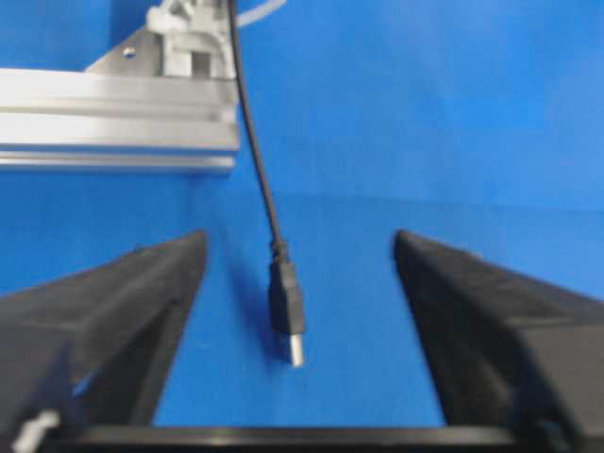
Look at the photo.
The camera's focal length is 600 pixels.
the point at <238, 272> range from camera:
24 cm.
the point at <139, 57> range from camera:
23 cm.
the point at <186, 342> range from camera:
23 cm.
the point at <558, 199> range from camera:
29 cm.
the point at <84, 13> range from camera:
26 cm.
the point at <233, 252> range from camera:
24 cm.
